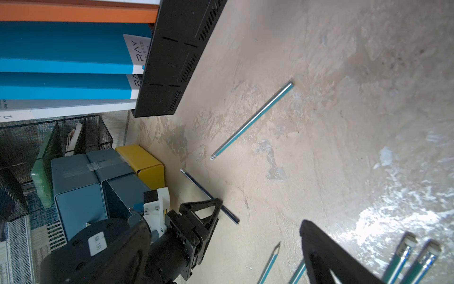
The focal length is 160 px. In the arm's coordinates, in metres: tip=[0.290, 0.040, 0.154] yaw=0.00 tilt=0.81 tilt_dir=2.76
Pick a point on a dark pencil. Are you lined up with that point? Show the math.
Dark pencil: at (196, 182)
Going straight down, the gripper lands at: (307, 169)
Gap right in the picture ≈ -0.229 m
Gap up in the picture ≈ -0.091 m
Picture right, in the arm's axes = (cos(yaw), sin(yaw)) = (cos(0.00), sin(0.00)) = (1.000, 0.000)
Picture up, in the arm's axes = (-sin(yaw), cos(yaw)) = (0.000, 1.000)
Move = gap right * picture right + gap up * picture up = -0.229 * (1.000, 0.000) + (-0.091) * (0.000, 1.000) = (-0.229, -0.091) m
New position = tip + move = (0.290, 0.040) + (-0.229, -0.091) = (0.061, -0.051) m
Length of the move = sqrt((-0.229)^2 + (-0.091)^2) = 0.246 m
Lined up (within 0.02 m)? 0.246 >= 0.02, so no
